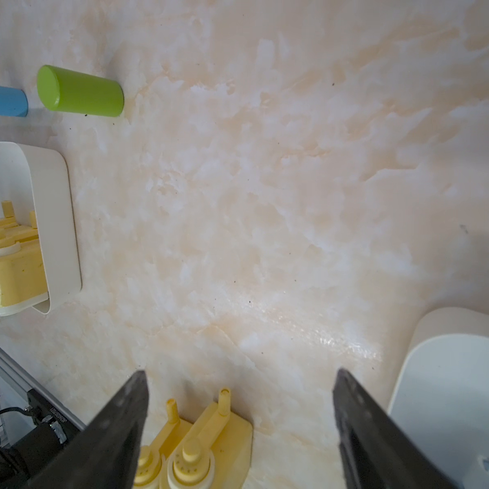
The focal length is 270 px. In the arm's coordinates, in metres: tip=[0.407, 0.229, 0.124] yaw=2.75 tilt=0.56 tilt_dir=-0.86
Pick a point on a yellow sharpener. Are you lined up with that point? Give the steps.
Yellow sharpener: at (210, 459)
Where the gripper would land: (320, 280)
Error right in the image ≈ -0.062 m
Error up in the image ≈ -0.130 m
Image right, in the arm's axes = (cos(yaw), sin(yaw)) = (cos(2.75), sin(2.75)) = (-0.924, 0.382)
Image up, in the arm's axes = (-sin(yaw), cos(yaw)) = (-0.382, -0.924)
Move = error right × image right + error up × image up = -0.062 × (-0.924, 0.382) + (-0.130) × (-0.382, -0.924) = (0.107, 0.096) m
Goal = tip + move = (0.407, 0.229) + (0.107, 0.096) = (0.514, 0.325) m
Length of the move = √(0.107² + 0.096²) = 0.144 m
Lined up (within 0.02 m)? 0.144 ≥ 0.02, so no
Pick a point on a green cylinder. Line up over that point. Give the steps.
Green cylinder: at (76, 92)
Where the gripper would land: (320, 280)
Error right in the image ≈ -0.184 m
Error up in the image ≈ 0.123 m
Image right, in the arm's axes = (cos(yaw), sin(yaw)) = (cos(2.75), sin(2.75)) = (-0.924, 0.382)
Image up, in the arm's axes = (-sin(yaw), cos(yaw)) = (-0.382, -0.924)
Move = error right × image right + error up × image up = -0.184 × (-0.924, 0.382) + 0.123 × (-0.382, -0.924) = (0.123, -0.184) m
Goal = tip + move = (0.407, 0.229) + (0.123, -0.184) = (0.530, 0.045) m
Length of the move = √(0.123² + (-0.184)²) = 0.221 m
Lined up already (within 0.02 m)? 0.221 ≥ 0.02, so no
